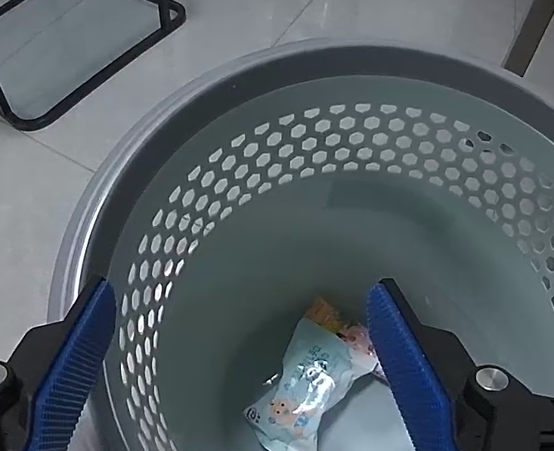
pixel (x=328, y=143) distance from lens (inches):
10.4
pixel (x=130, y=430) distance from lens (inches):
5.9
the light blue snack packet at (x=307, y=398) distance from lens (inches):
13.8
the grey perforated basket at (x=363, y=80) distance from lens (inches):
9.1
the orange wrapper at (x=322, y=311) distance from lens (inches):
15.5
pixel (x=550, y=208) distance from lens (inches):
9.0
